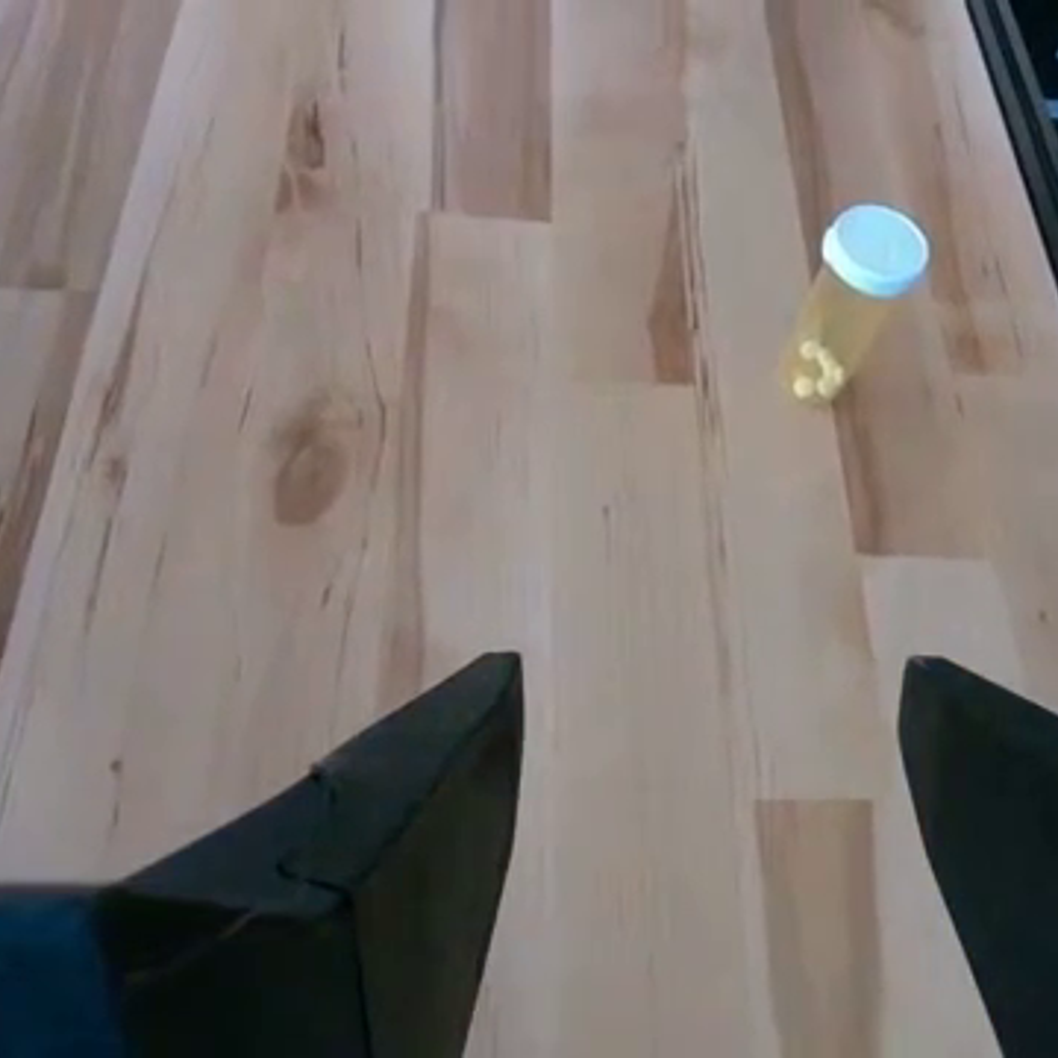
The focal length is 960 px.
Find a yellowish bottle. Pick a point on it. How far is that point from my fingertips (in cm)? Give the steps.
Where the fingertips would meet: at (732, 703), depth ≈ 11.0 cm
Yellowish bottle: at (877, 248), depth ≈ 25.1 cm
Ahead = object depth − fingertip depth = 25.1 − 11.0 = 14.1 cm
Right of the fingertips ≈ 5.1 cm
Down from the fingertips ≈ -9.5 cm
Straight-line distance = √(ahead² + right² + down²) = √(14.1² + 5.1² + (-9.5)²) = 17.8 cm
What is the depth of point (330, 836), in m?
0.06
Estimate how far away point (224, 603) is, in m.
0.24
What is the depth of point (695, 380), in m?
0.30
